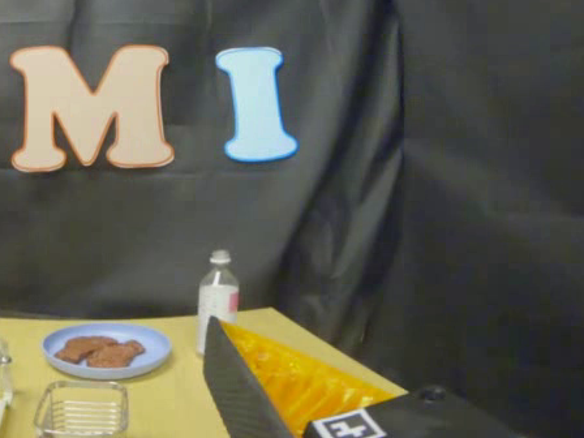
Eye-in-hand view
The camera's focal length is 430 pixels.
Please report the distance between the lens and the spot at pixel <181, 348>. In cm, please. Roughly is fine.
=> 68 centimeters
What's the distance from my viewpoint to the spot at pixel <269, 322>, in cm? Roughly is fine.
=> 83 centimeters
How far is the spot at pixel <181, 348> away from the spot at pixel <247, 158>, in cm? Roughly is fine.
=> 50 centimeters
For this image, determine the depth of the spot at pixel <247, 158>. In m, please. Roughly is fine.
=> 0.96 meters
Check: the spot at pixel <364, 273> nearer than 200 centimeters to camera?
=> Yes
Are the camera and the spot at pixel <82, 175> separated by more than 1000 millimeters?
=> No
